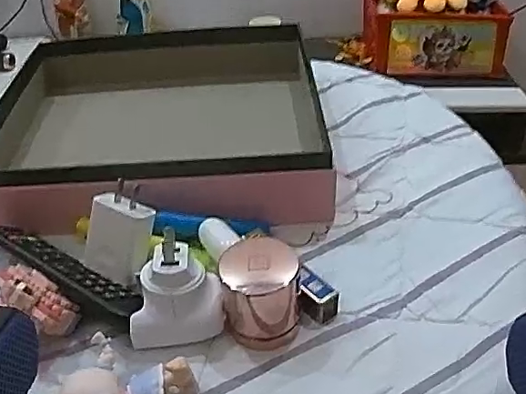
Query: If the gripper were directly over the black remote but should be over the copper cup, which way should it shift to correct the error, right or left?
Result: right
Query: In the camera's view, should the gripper head left or right to get from the black remote to the copper cup?
Result: right
